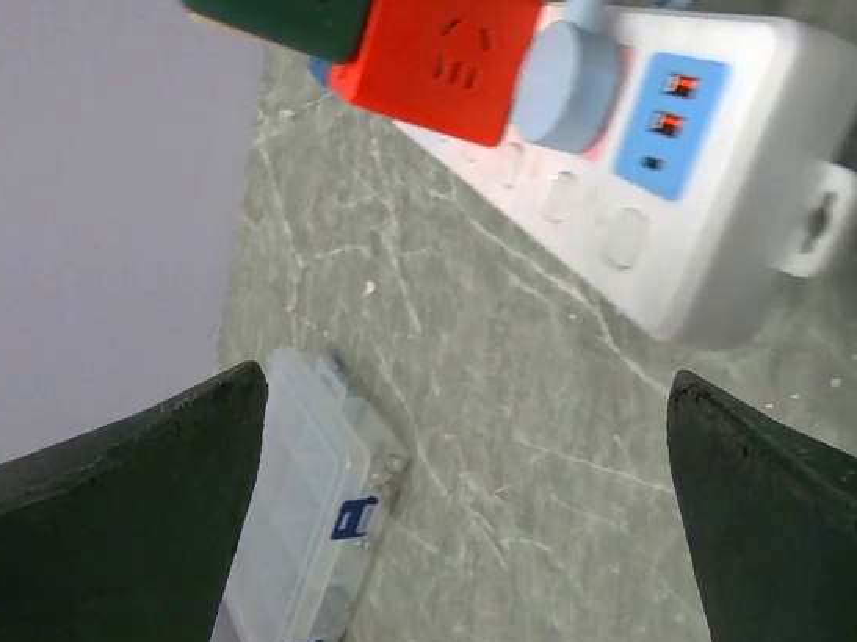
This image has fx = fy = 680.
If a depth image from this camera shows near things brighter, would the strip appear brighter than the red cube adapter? yes
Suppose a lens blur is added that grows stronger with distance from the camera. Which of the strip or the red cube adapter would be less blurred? the strip
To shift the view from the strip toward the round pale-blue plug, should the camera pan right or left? left
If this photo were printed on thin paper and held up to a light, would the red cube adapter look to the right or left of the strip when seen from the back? right
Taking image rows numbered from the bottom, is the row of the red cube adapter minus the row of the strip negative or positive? positive
